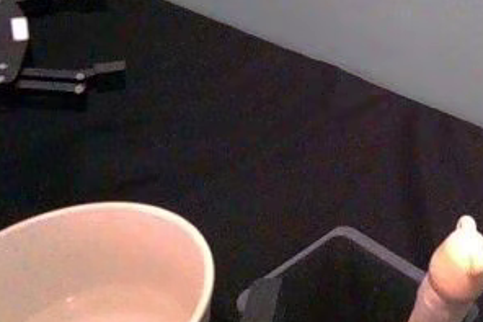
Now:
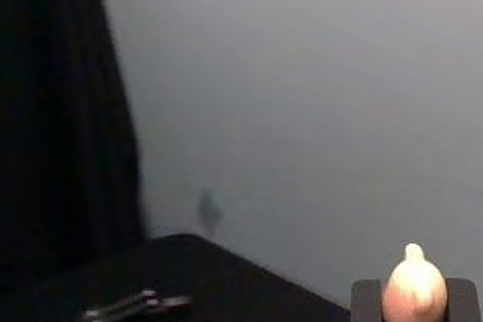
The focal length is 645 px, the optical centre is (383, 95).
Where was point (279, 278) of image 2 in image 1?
[211, 19]
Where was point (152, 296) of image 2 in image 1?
out of view
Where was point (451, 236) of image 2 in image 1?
out of view
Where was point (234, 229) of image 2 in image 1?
out of view
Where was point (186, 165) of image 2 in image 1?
out of view
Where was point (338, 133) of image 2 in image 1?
out of view
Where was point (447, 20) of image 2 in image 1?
out of view
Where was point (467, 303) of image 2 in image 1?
on the gripper
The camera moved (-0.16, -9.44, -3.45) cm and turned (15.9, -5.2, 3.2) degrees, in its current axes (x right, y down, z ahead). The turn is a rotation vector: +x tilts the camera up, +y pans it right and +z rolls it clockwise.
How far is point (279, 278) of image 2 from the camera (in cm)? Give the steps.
Match in image 1: (211, 19)
Lens distortion: small
With the camera's turn undone = (211, 19) rotated by (-15.9, 5.2, -3.2) degrees = (273, 207)
Shift in y = 207 - 278 = -71 px
Pixels from centre = 207 - 95 = 112 px
Depth = (focal length × move down - pixels from centre × move ahead) / shift = (645 × (-9.44) - 112 × (-3.45)) / (-71) = (-6088.8 - (-386.4)) / (-71) = -5702.4 / (-71) = 80.3 cm
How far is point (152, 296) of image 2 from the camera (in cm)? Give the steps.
Match in image 1: out of view, so can't triangulate
Depth by eye ≈ 48.8 cm
